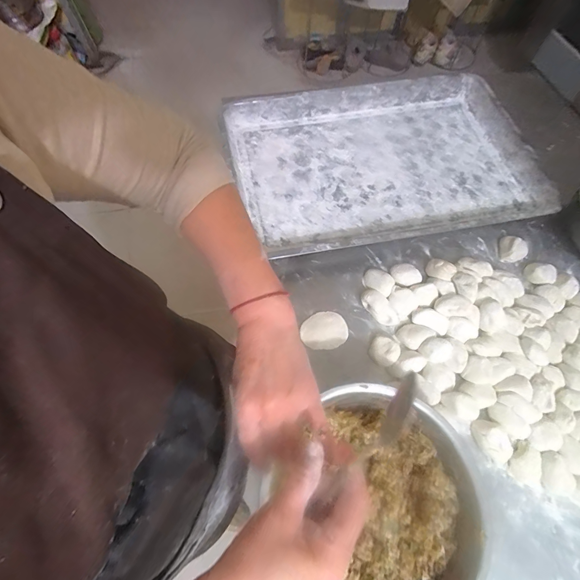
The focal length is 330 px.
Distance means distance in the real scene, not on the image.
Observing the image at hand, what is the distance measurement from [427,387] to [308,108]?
60.2cm

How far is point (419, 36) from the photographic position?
1786 millimetres

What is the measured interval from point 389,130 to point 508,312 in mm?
454

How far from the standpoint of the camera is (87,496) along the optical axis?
17.3cm

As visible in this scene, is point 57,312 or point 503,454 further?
point 503,454

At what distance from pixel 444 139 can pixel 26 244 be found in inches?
31.04

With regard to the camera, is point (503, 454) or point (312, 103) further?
point (312, 103)

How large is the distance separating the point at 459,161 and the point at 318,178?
1.014 ft

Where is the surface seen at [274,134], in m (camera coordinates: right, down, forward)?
(-0.032, -0.330, 0.699)

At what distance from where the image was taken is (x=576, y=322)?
0.520 m

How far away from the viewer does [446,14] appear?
1717mm

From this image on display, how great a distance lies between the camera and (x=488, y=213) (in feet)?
2.011

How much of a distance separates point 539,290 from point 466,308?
0.154 m

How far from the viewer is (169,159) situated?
1.017ft

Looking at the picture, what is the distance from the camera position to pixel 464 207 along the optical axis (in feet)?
2.095

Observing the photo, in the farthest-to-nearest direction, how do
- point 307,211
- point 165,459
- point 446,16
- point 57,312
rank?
point 446,16 > point 307,211 > point 165,459 > point 57,312

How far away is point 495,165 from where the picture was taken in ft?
2.254

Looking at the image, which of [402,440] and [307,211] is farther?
[307,211]

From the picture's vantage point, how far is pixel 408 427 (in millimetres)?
436

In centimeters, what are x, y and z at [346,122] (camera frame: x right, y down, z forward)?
(12.2, -36.5, 71.5)

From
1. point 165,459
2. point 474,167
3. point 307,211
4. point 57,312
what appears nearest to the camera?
point 57,312

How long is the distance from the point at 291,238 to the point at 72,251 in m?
0.429

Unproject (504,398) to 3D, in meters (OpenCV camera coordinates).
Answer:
(0.308, 0.155, 0.471)
